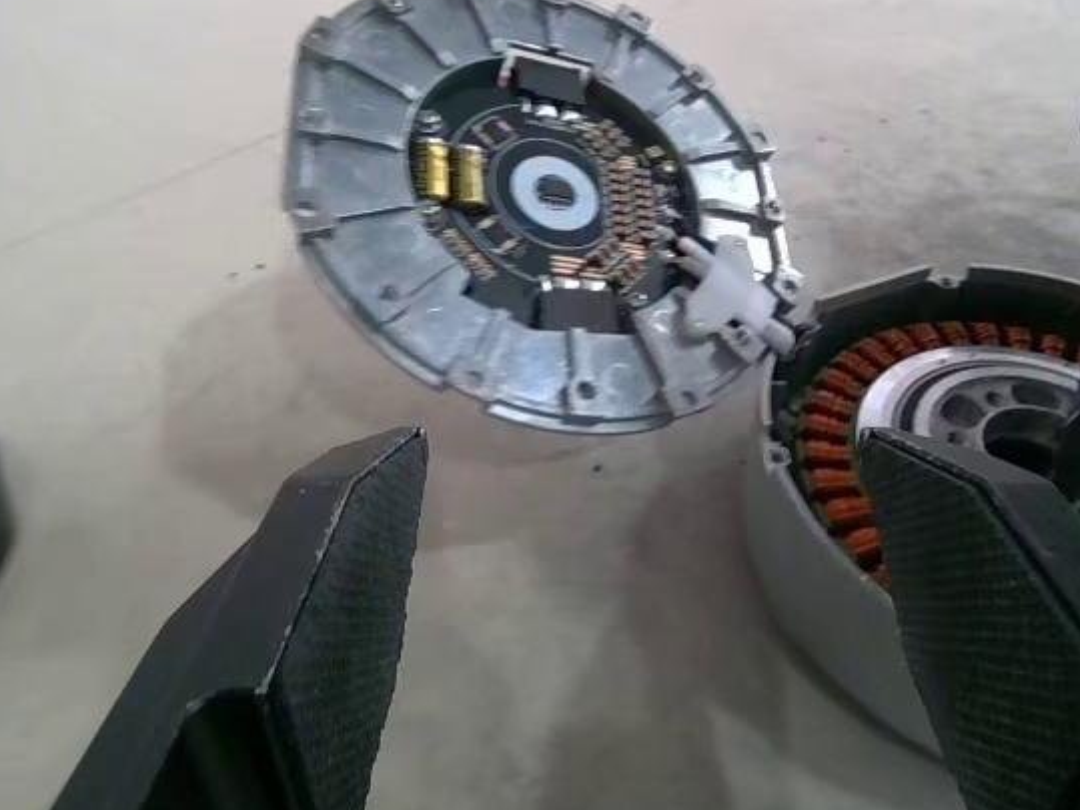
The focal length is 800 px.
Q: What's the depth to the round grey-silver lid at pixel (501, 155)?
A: Its depth is about 135 millimetres.
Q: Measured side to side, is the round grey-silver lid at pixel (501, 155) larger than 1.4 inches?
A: yes
